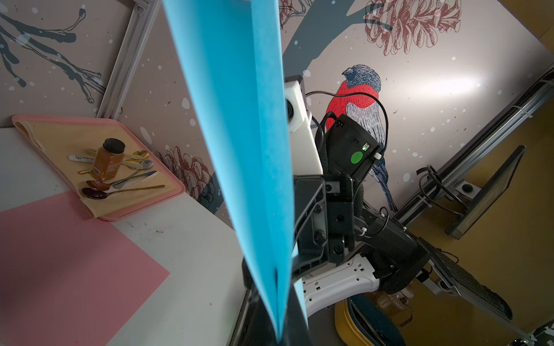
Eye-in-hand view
**Question:** Would the jar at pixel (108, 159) mostly fit inside a crop of the image's right half?
A) yes
B) no
**Answer:** B) no

**Question:** Which way should the camera turn, left or right, for the jar to leave the frame before whatever is at the centre of the current view does?
A) right
B) left
**Answer:** A) right

